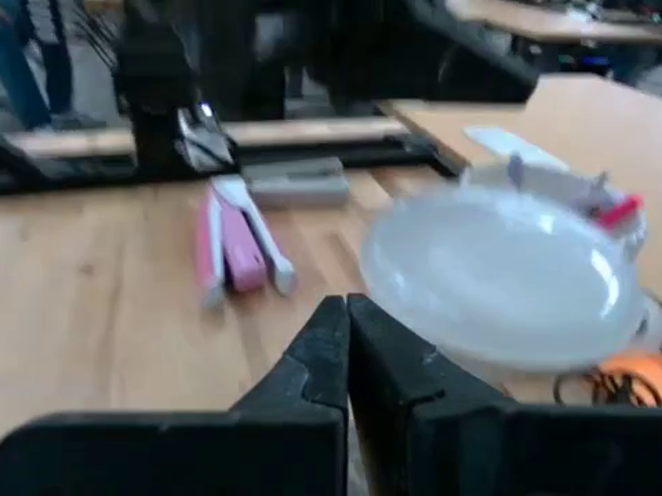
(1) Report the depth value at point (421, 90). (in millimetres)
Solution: Measured from the camera, point (421, 90) is 189 mm away.
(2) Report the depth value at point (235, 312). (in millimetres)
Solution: Measured from the camera, point (235, 312) is 363 mm away.
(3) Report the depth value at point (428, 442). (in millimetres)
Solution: Measured from the camera, point (428, 442) is 55 mm away.
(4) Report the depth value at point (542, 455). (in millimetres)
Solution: Measured from the camera, point (542, 455) is 35 mm away.
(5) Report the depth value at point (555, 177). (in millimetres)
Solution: Measured from the camera, point (555, 177) is 342 mm away.
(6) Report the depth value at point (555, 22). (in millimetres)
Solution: Measured from the camera, point (555, 22) is 2522 mm away.
